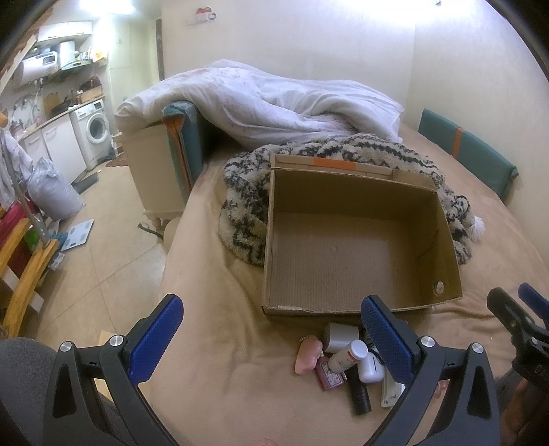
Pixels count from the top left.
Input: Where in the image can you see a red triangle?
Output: I can't spot any red triangle.
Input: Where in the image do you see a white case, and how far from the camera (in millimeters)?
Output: <371, 369>, 195mm
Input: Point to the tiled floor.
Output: <103, 247>
